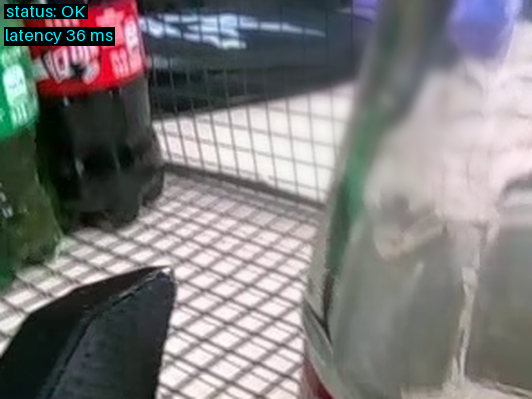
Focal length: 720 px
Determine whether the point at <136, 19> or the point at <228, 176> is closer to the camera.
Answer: the point at <136, 19>
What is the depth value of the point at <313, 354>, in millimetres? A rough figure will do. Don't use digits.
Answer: seventy-seven millimetres
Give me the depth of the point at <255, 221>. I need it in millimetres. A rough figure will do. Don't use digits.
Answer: three hundred forty-eight millimetres
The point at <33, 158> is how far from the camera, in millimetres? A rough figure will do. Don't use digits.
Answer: two hundred ninety-eight millimetres
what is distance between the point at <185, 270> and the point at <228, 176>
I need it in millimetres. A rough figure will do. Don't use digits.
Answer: ninety-three millimetres
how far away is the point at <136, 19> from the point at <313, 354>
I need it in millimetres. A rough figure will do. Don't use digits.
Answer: two hundred seventy-six millimetres
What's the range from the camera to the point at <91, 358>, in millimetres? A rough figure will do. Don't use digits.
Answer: seventy-three millimetres
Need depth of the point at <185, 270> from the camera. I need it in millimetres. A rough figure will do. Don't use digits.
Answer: three hundred ten millimetres
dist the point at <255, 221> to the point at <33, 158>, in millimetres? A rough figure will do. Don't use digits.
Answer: one hundred four millimetres
